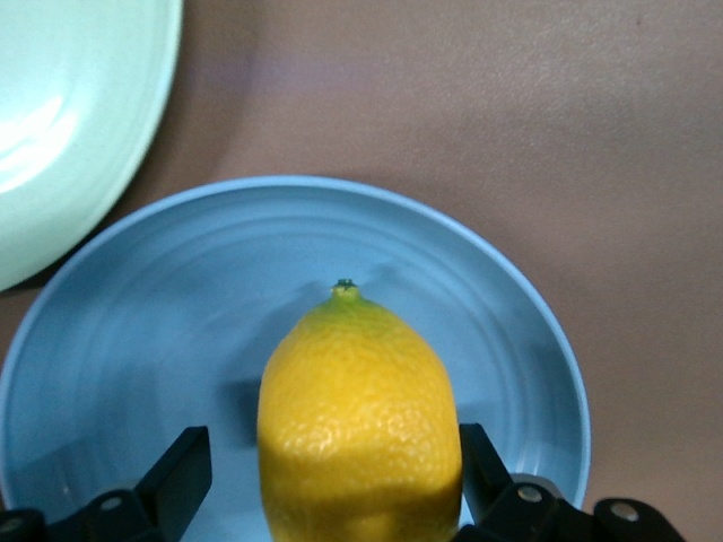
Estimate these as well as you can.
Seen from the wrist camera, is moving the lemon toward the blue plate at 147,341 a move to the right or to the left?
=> Left
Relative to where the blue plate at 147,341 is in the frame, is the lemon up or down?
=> Down
